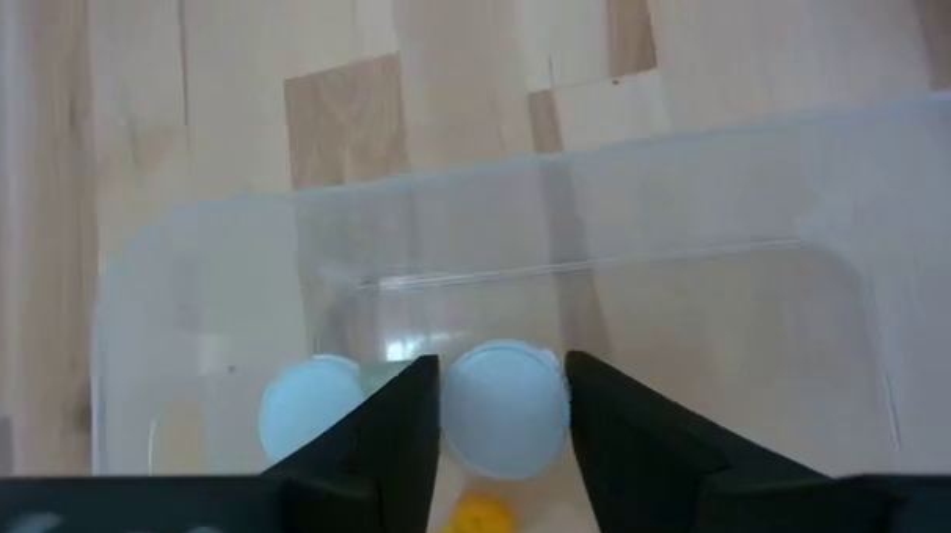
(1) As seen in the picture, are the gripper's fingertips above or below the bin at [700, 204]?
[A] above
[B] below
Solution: [B] below
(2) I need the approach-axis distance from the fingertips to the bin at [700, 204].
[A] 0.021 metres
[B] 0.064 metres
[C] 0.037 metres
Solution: [B] 0.064 metres
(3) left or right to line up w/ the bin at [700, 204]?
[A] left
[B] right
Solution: [B] right
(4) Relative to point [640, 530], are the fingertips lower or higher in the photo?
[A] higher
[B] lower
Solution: [A] higher
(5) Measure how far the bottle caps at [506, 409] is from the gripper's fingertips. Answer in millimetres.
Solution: 12 millimetres
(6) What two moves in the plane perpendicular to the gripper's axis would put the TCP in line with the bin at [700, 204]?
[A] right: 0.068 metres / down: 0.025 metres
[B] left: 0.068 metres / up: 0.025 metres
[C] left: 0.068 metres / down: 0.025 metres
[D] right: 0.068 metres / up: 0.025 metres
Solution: [D] right: 0.068 metres / up: 0.025 metres
